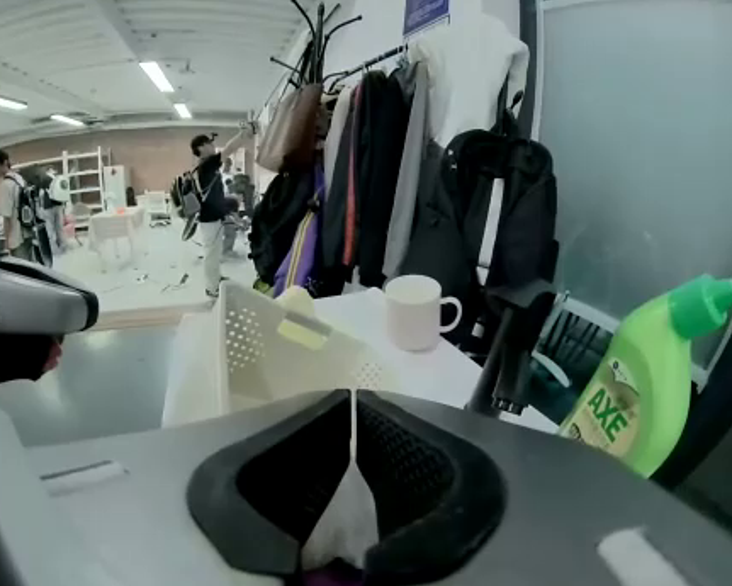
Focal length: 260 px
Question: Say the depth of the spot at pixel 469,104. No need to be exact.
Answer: 54 centimeters

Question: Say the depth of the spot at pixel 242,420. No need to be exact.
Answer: 8 centimeters

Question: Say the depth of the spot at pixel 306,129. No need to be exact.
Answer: 71 centimeters

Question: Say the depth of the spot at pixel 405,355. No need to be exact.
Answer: 40 centimeters

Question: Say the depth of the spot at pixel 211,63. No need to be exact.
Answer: 239 centimeters

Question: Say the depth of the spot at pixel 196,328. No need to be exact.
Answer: 39 centimeters

